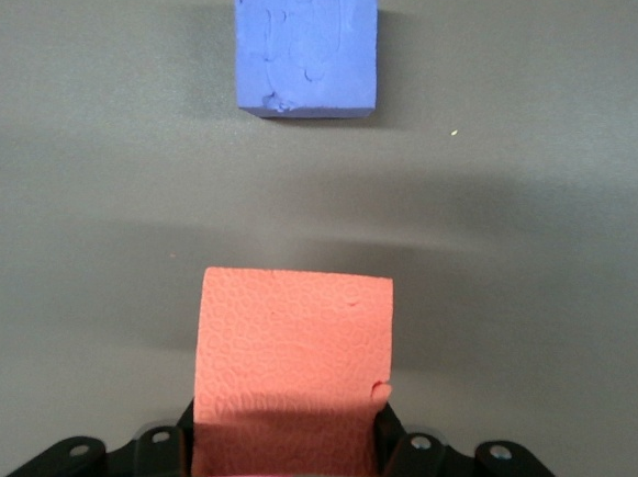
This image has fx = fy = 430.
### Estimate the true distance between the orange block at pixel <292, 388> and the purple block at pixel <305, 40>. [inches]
5.7

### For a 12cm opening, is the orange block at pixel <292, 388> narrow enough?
Yes.

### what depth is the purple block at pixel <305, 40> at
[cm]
18.4

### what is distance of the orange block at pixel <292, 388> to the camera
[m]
0.122

